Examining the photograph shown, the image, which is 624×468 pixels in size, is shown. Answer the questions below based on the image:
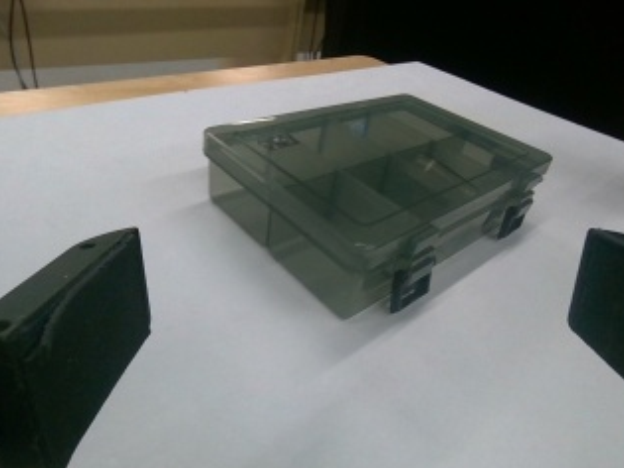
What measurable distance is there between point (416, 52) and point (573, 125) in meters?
0.901

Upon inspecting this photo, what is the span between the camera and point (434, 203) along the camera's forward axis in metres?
0.221

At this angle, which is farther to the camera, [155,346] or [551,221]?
[551,221]

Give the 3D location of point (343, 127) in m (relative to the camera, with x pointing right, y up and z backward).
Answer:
(0.022, 0.074, -0.299)

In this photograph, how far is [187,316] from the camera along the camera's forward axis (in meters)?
0.196

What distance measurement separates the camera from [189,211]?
260mm

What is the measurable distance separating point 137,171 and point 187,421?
184 millimetres

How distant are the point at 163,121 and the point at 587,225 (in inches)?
13.53

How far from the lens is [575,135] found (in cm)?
48.7

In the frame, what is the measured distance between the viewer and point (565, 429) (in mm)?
179

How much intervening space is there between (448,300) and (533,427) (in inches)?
2.89

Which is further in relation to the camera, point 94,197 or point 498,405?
point 94,197

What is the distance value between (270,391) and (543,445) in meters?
0.112

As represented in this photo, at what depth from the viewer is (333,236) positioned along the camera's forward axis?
0.192m

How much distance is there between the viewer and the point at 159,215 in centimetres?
25.3

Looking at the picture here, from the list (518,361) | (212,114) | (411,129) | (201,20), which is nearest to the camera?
(518,361)

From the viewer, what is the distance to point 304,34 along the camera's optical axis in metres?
1.831

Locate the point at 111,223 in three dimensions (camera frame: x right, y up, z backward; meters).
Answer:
(-0.112, 0.006, -0.239)

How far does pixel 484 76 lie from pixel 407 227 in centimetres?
115.4

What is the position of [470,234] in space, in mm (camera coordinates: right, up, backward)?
(98, -1, -265)

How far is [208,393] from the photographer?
167 mm

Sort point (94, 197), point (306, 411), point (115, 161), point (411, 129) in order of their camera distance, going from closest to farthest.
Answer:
point (306, 411), point (94, 197), point (115, 161), point (411, 129)
